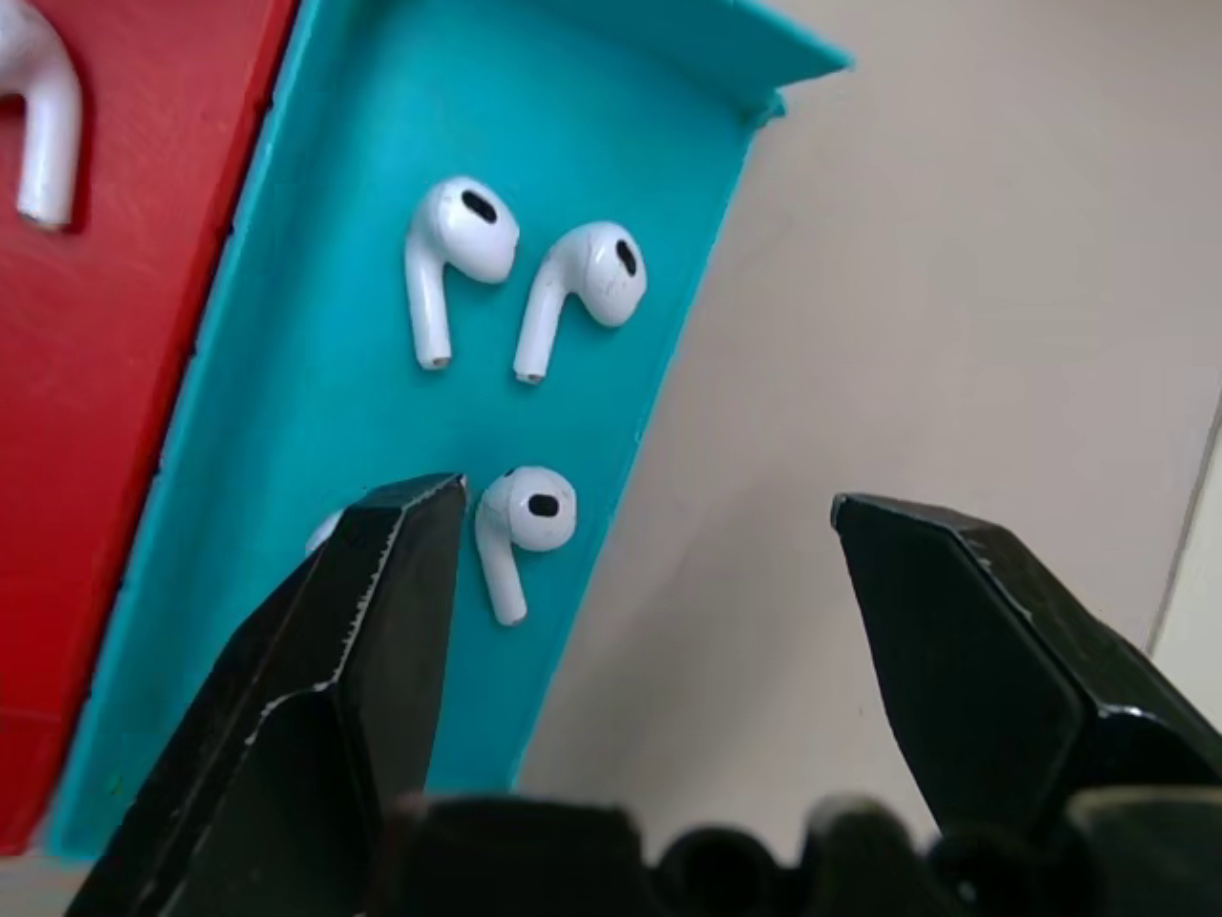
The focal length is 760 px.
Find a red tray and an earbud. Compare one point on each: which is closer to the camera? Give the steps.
Red tray: at (100, 300), depth ≈ 10.9 cm
Earbud: at (527, 507), depth ≈ 13.6 cm
Depths: 10.9 < 13.6
Answer: red tray
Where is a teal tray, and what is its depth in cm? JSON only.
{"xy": [596, 109], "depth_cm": 13.5}
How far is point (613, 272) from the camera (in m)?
0.132
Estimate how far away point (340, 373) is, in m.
0.130
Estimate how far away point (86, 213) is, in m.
0.107
